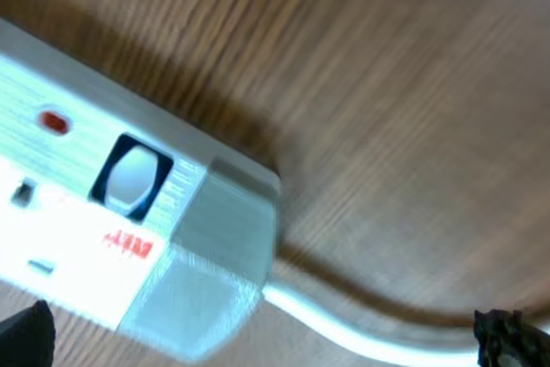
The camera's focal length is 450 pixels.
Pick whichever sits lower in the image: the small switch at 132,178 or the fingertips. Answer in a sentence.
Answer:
In the image, the fingertips appear lower than the small switch at 132,178.
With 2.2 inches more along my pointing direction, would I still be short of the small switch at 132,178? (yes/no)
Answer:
No.
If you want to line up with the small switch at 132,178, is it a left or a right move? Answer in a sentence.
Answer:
In this image, the small switch at 132,178 sits on the gripper's left.
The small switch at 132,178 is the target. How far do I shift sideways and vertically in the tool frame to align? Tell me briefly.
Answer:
It's 1.4 inches left and 0.8 inches up.
